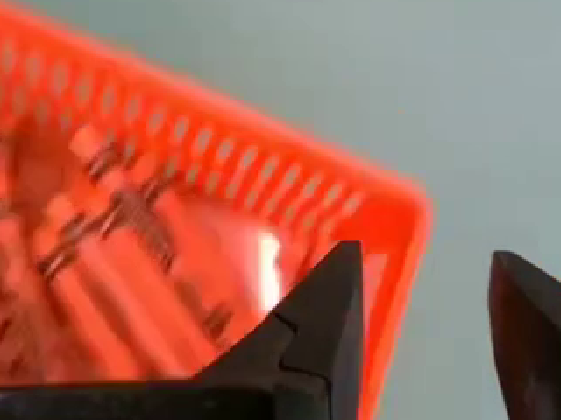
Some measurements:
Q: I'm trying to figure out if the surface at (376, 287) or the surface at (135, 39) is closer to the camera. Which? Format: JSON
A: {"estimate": "surface at (376, 287)"}
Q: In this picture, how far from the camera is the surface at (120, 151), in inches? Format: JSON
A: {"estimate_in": 7.3}
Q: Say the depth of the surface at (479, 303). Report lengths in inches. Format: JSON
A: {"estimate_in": 8.5}
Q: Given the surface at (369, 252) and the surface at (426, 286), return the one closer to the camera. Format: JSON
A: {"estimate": "surface at (369, 252)"}
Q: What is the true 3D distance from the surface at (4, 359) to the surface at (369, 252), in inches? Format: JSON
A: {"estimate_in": 4.1}
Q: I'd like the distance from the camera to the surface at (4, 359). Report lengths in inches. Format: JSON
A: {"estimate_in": 6.6}
